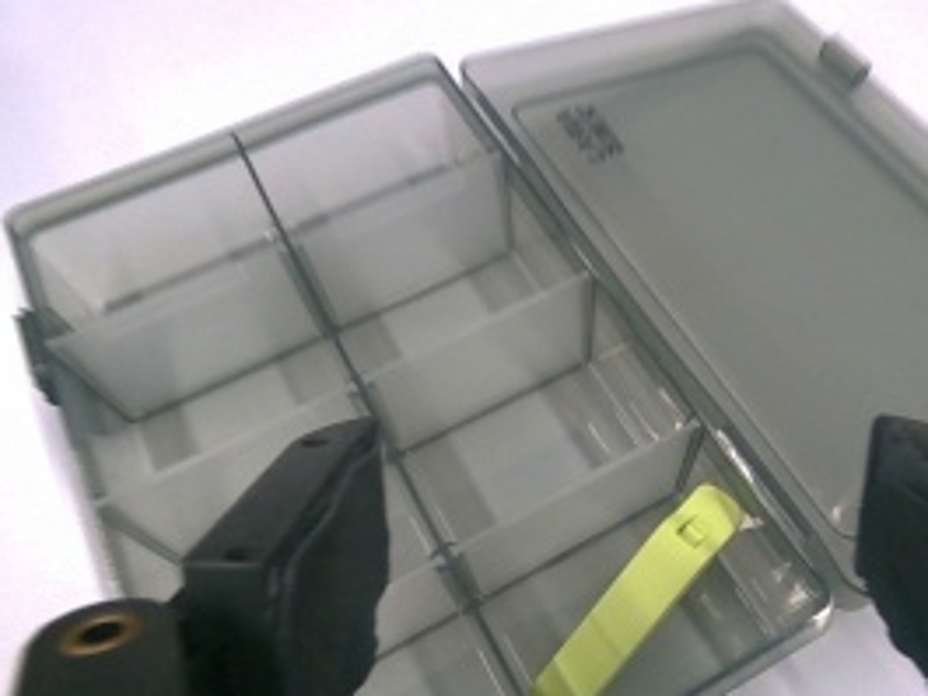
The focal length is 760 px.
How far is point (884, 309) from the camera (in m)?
0.230
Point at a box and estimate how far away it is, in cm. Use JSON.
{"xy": [579, 285], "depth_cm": 19.3}
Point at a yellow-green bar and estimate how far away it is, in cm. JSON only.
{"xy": [698, 529], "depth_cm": 17.1}
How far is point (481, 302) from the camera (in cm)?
23.9
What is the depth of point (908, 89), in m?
0.280
